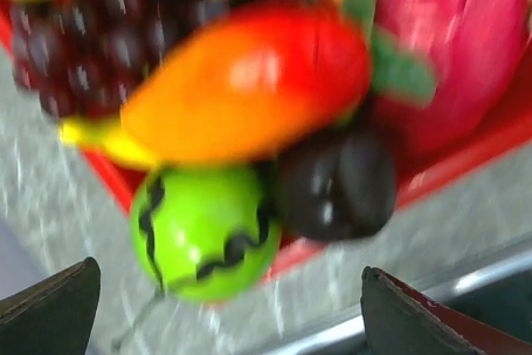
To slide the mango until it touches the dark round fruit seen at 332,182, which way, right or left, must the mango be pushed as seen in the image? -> Right
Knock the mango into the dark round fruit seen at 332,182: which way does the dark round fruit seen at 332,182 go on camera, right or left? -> Right
